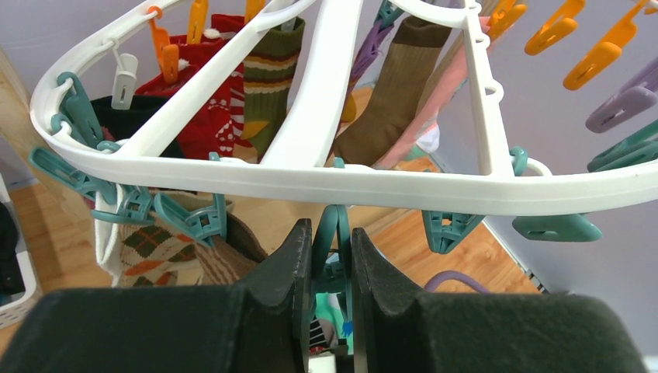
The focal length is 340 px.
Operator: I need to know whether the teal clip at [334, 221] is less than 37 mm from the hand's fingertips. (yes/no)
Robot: Yes
